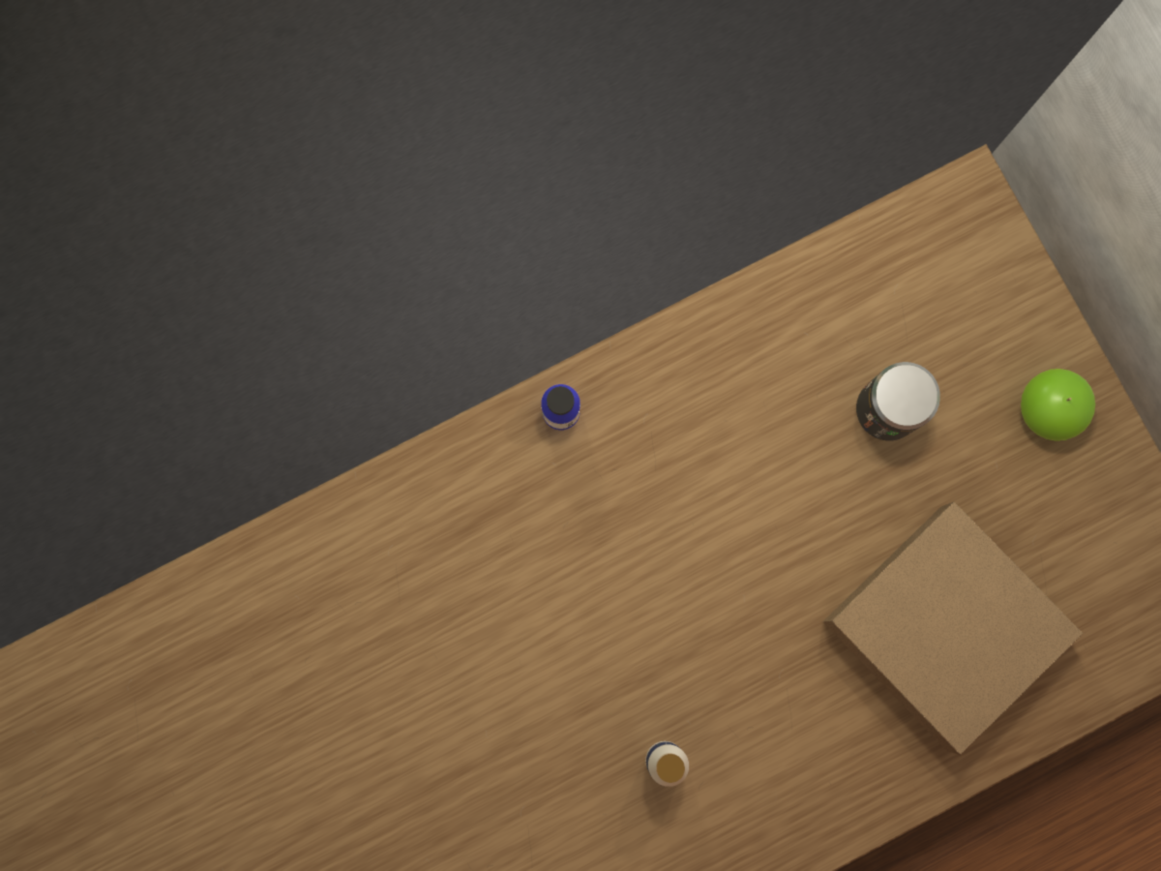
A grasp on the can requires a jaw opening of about 7 centimeters.
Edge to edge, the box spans 20 centimeters.
